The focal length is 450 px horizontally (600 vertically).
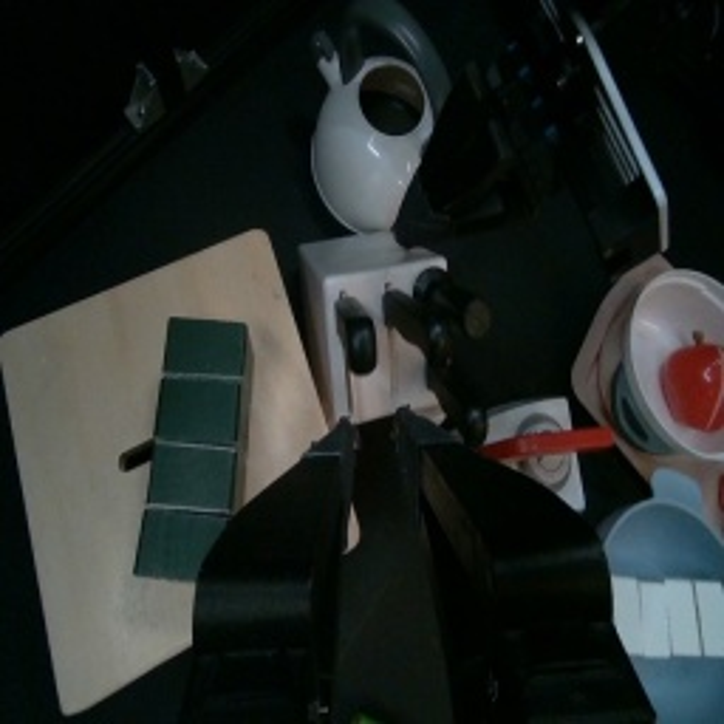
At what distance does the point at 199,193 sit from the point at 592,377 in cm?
34.9

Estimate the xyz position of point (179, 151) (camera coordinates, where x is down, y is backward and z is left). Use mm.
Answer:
(-137, -375, 156)

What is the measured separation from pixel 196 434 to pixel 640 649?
294mm

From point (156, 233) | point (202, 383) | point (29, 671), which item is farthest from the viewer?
point (156, 233)

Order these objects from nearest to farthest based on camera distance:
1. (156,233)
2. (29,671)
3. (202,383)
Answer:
(202,383) → (29,671) → (156,233)

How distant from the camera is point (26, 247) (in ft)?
1.099

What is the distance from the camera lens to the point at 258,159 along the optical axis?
38.1cm

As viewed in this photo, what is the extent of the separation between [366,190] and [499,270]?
0.131m

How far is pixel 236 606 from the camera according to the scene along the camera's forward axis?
2.73 inches

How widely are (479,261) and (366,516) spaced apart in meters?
0.190

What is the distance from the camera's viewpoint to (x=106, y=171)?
0.350 metres

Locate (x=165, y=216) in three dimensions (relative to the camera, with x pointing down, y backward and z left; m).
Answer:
(-0.092, -0.361, 0.162)

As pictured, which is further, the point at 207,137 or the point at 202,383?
the point at 207,137

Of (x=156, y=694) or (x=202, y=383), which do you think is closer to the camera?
(x=202, y=383)

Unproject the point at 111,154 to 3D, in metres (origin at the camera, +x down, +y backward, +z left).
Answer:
(-0.126, -0.348, 0.199)

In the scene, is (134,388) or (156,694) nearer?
(134,388)

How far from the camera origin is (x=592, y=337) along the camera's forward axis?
0.380 metres

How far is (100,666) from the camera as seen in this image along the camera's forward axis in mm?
194

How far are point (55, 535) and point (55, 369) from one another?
0.200 feet

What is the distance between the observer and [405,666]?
1.016 feet

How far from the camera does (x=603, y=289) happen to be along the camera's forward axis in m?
0.396

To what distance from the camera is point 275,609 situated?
70mm

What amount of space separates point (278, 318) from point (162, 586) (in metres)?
0.113
